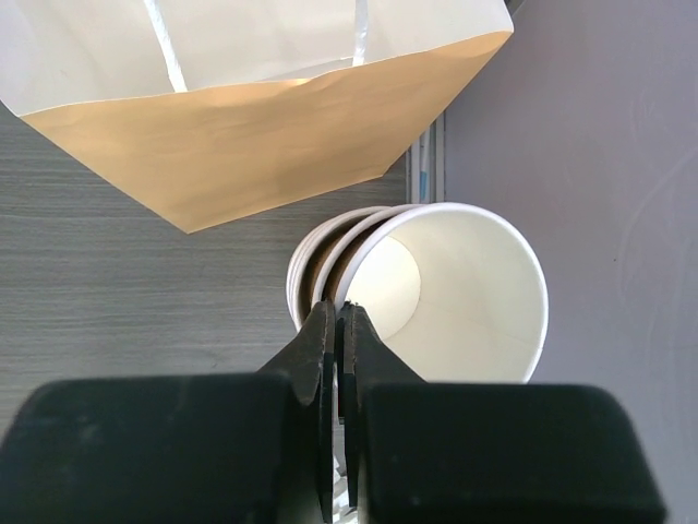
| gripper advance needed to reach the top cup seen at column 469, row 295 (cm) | 3 |
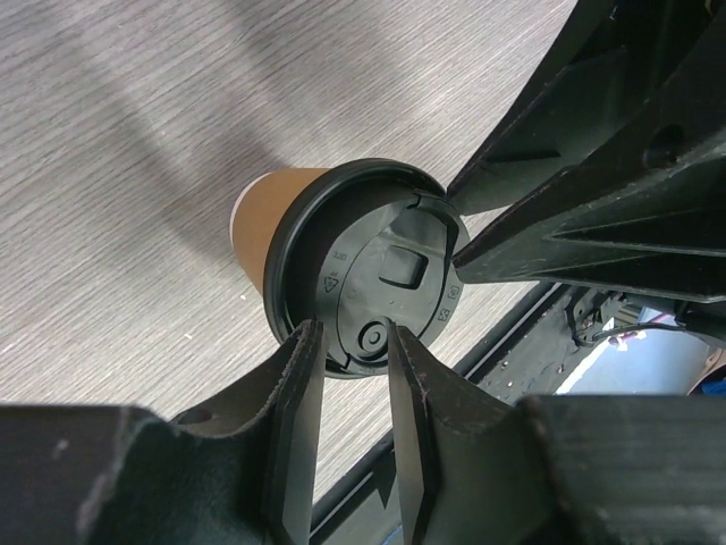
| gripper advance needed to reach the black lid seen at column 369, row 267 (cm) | 2 |
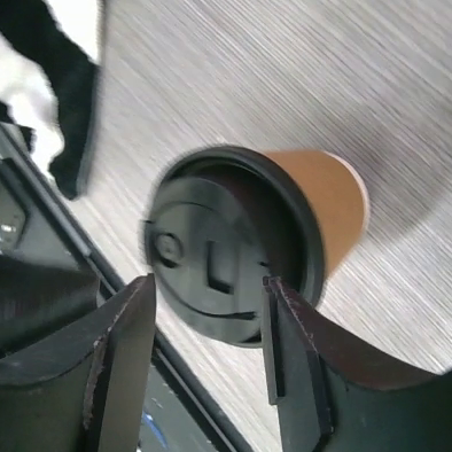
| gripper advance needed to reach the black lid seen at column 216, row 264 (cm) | 2 |
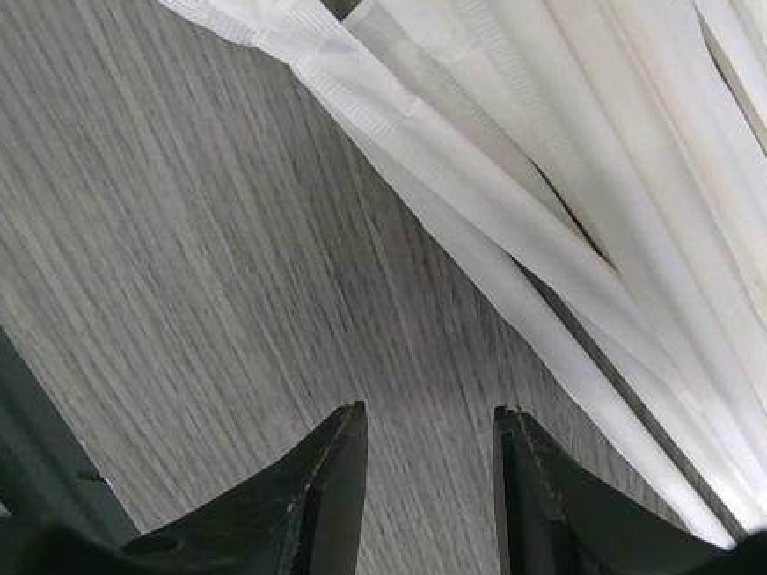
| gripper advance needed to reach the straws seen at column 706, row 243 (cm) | 3 |
